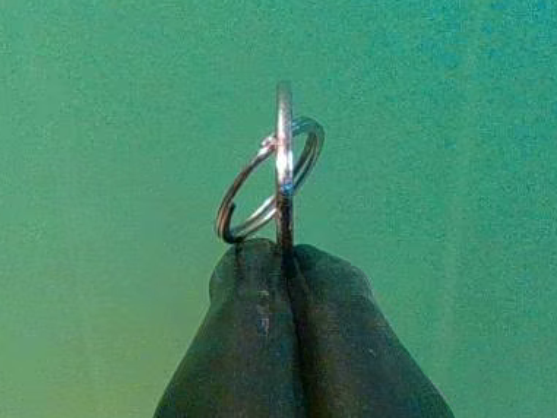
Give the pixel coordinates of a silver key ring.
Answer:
[271, 173]

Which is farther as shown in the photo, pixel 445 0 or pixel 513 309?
pixel 513 309

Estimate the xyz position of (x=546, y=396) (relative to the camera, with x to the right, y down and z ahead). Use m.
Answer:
(0.104, 0.073, 0.238)

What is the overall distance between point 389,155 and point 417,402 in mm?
140

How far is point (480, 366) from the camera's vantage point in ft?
0.760

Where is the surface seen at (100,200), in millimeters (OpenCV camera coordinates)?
(-62, -3, 202)

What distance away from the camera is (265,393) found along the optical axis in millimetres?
62

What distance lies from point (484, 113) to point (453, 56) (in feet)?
0.069

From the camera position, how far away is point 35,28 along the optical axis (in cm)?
17.6

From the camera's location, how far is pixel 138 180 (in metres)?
0.199

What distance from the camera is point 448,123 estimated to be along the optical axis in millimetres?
191

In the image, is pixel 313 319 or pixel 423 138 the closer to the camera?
pixel 313 319

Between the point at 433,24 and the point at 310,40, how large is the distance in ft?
0.118

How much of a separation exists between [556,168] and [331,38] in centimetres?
8.5

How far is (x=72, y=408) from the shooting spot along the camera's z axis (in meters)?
0.247

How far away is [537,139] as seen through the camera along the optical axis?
7.61 inches

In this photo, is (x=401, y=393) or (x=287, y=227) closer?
(x=401, y=393)

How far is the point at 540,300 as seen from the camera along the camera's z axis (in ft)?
0.717
